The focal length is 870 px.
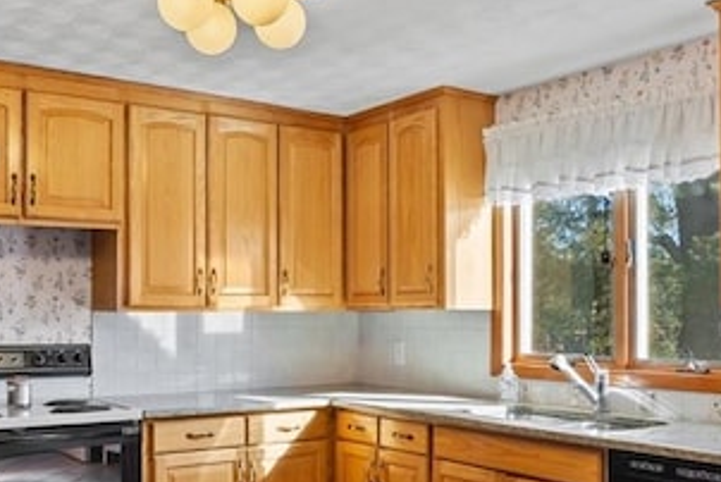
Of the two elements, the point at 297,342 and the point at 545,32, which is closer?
the point at 545,32

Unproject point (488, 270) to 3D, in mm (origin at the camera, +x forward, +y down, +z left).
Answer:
(4039, 143, -581)

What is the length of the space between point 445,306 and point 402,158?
745mm

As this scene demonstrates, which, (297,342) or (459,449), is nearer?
(459,449)

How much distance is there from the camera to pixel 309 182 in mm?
4345

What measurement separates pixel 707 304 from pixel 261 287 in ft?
6.36

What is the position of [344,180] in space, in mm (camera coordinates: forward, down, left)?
(4479, -301, 83)

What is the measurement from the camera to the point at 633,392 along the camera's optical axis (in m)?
3.39

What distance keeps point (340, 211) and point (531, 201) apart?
1.00 metres

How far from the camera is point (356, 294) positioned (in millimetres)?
4341

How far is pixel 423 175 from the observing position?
4.03m

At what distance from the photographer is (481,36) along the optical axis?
3.23 meters

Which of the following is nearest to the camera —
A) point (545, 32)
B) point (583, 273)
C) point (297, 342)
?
point (545, 32)

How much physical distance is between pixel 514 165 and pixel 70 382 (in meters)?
2.19

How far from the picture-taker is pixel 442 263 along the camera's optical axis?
3.89m

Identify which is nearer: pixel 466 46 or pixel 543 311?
pixel 466 46

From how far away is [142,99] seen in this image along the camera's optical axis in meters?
3.80

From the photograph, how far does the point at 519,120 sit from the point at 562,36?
735mm

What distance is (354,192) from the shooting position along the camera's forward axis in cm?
442

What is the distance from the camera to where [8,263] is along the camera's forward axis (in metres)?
3.70

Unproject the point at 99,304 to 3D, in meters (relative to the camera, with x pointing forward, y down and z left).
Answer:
(3.87, 0.29, 1.18)

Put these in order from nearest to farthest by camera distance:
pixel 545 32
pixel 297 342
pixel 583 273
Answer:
pixel 545 32 → pixel 583 273 → pixel 297 342

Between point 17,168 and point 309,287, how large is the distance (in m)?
1.49
